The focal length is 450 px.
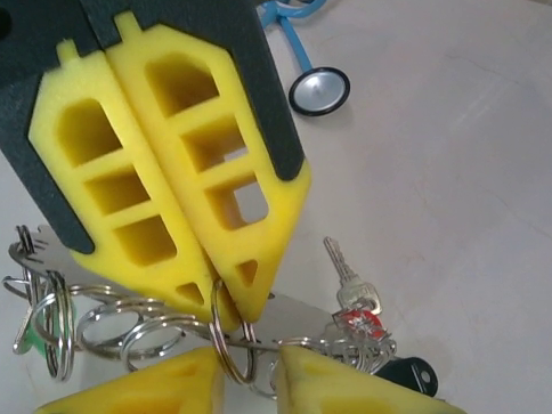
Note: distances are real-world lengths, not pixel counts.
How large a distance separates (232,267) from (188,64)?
0.039 metres

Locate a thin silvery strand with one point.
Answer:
[305,342]

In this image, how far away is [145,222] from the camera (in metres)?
0.092

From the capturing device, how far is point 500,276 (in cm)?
30.7

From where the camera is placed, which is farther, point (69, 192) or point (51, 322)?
point (51, 322)

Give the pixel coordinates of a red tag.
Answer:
[365, 323]

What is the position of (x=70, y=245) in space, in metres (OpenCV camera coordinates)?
(-0.040, 0.008, 0.084)

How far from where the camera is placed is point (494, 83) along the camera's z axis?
18.25 inches

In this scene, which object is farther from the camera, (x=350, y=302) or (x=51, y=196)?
(x=350, y=302)

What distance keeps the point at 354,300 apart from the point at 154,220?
181mm

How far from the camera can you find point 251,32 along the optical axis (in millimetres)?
72

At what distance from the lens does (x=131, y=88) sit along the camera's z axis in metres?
0.074

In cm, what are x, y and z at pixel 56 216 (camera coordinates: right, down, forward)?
(-4.1, 0.2, 8.2)

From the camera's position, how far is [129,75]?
0.240 ft

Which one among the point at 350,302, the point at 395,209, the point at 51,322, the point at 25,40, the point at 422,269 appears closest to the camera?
the point at 25,40

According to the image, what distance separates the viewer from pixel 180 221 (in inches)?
3.28

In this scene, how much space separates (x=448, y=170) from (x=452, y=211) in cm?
4.3

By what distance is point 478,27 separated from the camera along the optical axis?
53.1 cm
